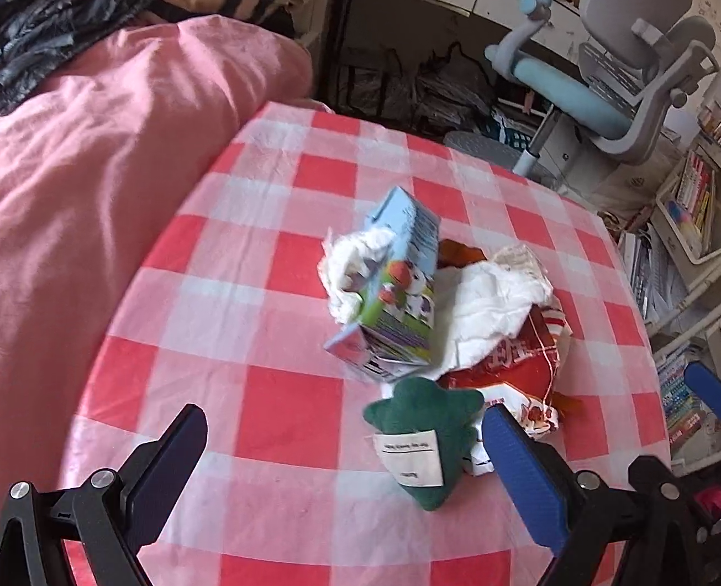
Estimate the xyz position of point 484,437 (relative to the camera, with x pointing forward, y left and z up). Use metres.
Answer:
(0.106, -0.044, -0.050)

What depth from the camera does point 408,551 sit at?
0.146m

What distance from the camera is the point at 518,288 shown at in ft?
0.651

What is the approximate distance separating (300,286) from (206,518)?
15.8 cm

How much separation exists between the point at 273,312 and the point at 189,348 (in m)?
0.058

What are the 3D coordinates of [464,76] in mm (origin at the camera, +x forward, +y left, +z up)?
(1238, -469, 959)

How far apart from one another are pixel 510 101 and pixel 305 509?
5.461 ft

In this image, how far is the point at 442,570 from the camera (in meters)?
0.141

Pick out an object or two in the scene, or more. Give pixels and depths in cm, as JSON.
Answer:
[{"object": "green plush", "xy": [421, 434], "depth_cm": 15.5}]

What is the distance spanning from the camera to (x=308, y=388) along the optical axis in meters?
0.190

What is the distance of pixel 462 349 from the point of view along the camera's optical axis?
7.18 inches

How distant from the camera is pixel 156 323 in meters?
0.185

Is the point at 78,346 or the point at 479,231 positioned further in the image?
the point at 479,231

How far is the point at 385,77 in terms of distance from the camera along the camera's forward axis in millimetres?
1140

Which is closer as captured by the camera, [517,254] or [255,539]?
[255,539]

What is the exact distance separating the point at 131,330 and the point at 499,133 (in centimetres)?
148.1

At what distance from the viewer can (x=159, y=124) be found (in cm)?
24.3

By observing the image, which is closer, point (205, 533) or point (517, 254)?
point (205, 533)
